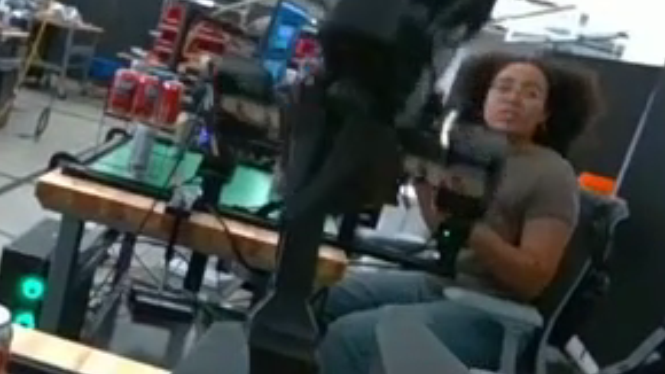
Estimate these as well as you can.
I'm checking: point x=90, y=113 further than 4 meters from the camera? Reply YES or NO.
YES
